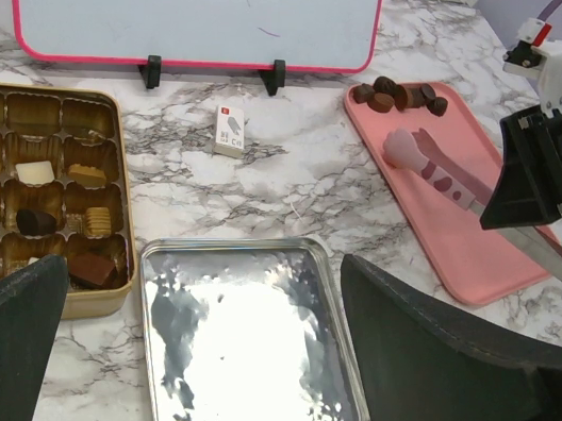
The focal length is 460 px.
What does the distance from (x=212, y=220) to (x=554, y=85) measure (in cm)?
31.8

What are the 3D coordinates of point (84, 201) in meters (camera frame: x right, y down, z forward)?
(-0.156, -0.007, 0.351)

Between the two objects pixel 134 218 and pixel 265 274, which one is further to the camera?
pixel 265 274

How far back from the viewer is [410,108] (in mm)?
663

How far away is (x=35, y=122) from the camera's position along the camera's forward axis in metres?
0.365

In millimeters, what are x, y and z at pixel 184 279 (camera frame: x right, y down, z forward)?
(-84, 59, 393)

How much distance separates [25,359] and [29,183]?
27.2 cm

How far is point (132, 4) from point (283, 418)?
40.3cm

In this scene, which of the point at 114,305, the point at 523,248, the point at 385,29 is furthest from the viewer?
the point at 385,29

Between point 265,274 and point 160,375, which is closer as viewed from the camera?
point 160,375

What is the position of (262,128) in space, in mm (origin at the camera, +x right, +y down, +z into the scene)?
(-22, -94, 524)

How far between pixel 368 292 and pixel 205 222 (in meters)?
0.320

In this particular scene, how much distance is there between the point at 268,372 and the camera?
387mm

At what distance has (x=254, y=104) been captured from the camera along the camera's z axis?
0.537 meters

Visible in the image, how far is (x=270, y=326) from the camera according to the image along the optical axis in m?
0.408

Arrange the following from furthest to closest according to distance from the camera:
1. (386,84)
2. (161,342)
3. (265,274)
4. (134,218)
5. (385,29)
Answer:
(385,29)
(386,84)
(265,274)
(134,218)
(161,342)

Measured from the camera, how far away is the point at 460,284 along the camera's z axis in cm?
53.6

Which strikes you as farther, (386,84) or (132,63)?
(386,84)

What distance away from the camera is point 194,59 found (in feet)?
1.595

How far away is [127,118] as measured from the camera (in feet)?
1.468

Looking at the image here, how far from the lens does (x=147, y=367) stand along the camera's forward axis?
34.5 cm

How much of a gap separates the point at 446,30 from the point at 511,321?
1.715 ft

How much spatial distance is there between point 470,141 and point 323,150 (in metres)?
0.258
